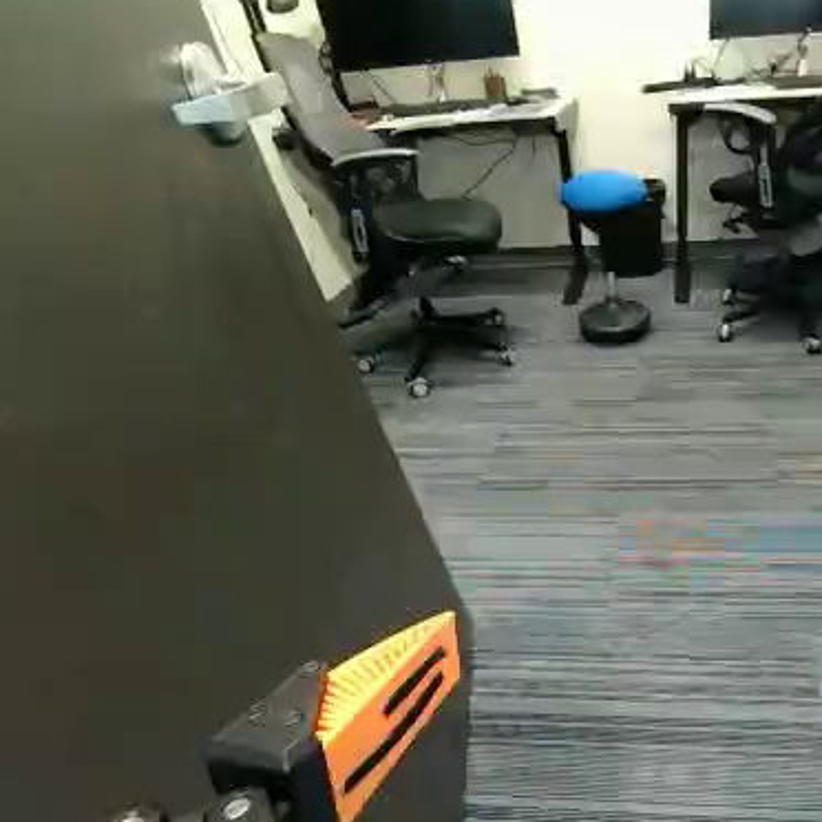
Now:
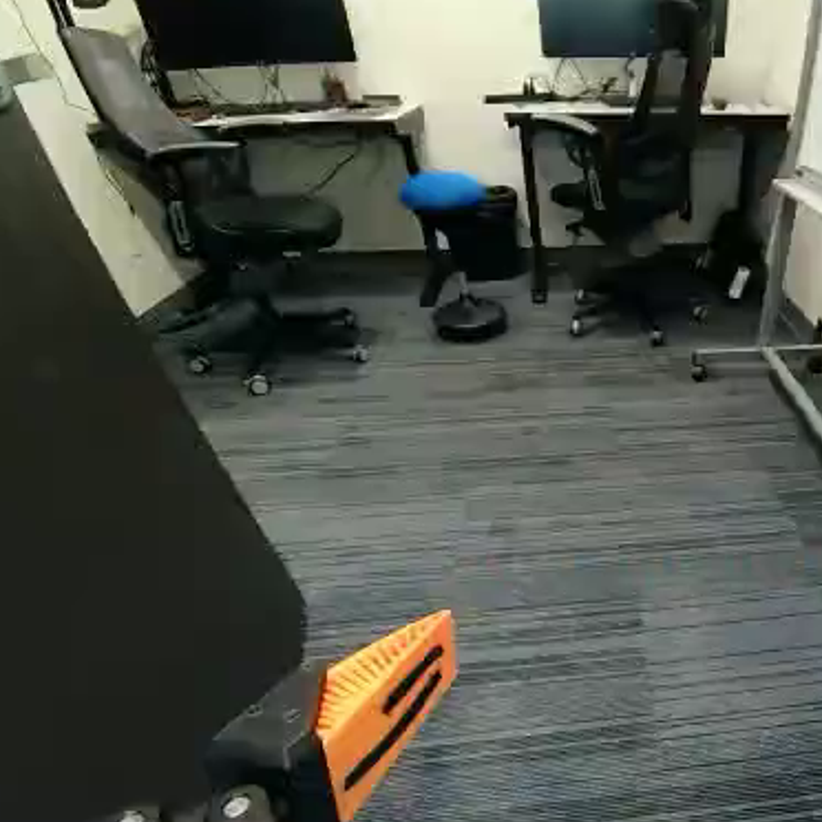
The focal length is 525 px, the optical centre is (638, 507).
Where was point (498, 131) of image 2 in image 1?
[655, 122]
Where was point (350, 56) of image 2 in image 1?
[512, 50]
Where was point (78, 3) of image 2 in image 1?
[271, 7]
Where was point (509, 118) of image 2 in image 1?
[672, 108]
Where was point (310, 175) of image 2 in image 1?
[466, 173]
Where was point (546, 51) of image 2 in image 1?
[713, 32]
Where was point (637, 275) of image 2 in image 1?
[793, 274]
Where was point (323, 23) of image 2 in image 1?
[489, 16]
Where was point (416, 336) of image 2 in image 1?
[561, 338]
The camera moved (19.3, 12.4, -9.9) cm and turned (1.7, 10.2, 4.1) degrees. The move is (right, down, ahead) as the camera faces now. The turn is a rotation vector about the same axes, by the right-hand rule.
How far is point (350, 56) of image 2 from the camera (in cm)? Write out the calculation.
Same point in image 1: (512, 50)
Lens distortion: too large to triangulate
Depth by eye ≈ 225.4 cm
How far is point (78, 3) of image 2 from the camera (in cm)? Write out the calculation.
Same point in image 1: (271, 7)
Lens distortion: too large to triangulate
Depth by eye ≈ 141.7 cm
